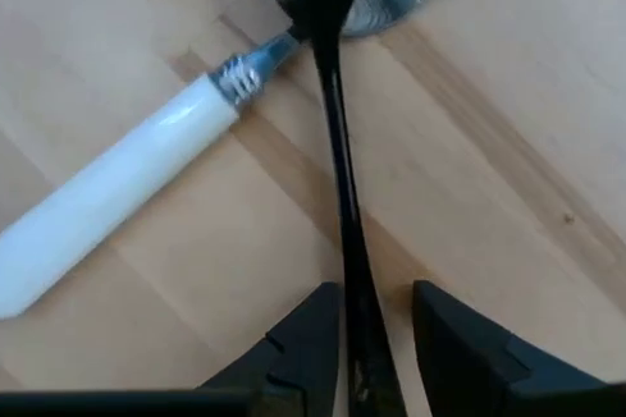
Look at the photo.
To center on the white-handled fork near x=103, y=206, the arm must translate left.
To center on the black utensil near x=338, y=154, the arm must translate left.
